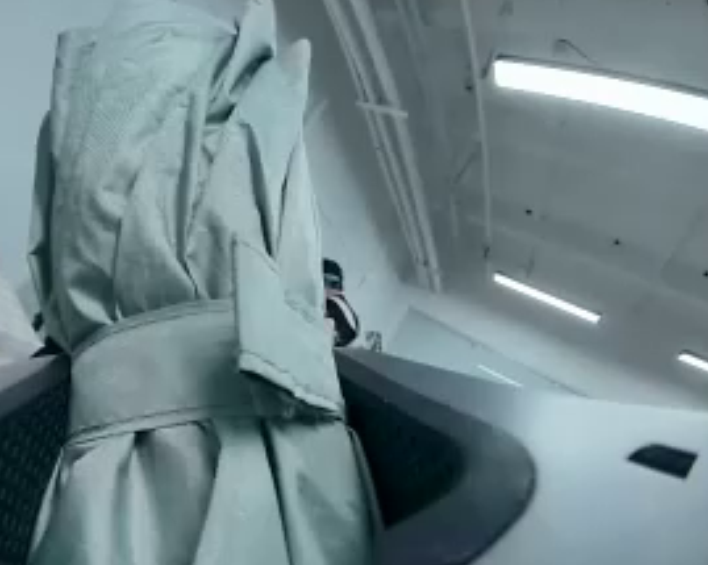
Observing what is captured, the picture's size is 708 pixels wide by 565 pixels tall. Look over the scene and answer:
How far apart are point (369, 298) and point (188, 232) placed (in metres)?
5.170

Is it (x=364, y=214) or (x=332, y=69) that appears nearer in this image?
(x=332, y=69)

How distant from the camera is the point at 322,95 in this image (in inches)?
110.99

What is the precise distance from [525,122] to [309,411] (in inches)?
145.02

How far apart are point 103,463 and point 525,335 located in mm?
5547

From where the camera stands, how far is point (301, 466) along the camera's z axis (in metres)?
0.090

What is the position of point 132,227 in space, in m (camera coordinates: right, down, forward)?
(-0.053, -0.012, 0.088)

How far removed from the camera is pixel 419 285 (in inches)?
230.86

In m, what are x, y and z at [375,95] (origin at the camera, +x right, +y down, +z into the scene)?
(0.206, -1.251, 2.627)

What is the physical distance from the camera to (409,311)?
19.402 ft

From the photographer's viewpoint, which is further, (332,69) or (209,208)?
(332,69)

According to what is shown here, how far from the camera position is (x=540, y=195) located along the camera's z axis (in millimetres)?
3947

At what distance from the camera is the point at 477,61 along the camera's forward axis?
7.313 ft

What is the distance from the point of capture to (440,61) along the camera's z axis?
3.005 m

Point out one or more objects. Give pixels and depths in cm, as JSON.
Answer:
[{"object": "umbrella", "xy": [180, 232], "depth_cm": 9.2}]

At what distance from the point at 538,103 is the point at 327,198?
1.860m

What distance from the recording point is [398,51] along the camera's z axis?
243.0 centimetres

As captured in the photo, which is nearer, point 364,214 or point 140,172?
point 140,172
